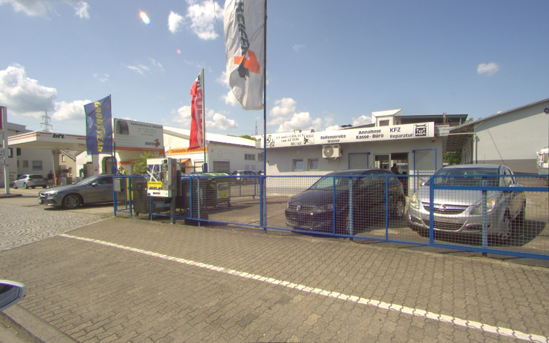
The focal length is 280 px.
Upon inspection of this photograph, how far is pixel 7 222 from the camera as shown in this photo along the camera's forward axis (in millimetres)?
8564

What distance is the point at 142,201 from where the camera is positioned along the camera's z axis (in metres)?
8.80

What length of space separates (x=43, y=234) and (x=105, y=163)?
1566 inches

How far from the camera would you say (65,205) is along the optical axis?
1173cm

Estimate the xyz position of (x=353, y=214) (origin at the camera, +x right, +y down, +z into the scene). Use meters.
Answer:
(1.48, 0.69, 5.28)

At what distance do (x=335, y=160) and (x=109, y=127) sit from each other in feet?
44.9

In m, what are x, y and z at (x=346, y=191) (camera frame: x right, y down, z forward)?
(1.43, 0.27, 5.58)

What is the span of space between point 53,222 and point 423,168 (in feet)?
46.8

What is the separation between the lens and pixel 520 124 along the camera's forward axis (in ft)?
85.0

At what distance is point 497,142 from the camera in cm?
2684

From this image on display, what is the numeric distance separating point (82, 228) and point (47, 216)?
11.1ft

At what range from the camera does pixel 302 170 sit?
53.4 ft

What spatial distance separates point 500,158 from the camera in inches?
1054

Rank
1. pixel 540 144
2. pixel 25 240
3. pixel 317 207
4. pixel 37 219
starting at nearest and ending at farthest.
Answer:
1. pixel 317 207
2. pixel 25 240
3. pixel 37 219
4. pixel 540 144

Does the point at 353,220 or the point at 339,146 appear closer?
the point at 353,220

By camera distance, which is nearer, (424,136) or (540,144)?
(424,136)

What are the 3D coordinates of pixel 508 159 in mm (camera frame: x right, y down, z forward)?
(22030, -1602, 26421)

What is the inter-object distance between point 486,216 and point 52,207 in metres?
15.0

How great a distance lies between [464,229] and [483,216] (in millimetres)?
371

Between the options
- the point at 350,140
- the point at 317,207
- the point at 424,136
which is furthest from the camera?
the point at 350,140

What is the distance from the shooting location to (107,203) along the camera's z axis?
45.4 feet

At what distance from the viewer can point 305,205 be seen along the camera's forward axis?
627 cm

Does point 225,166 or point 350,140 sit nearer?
point 350,140
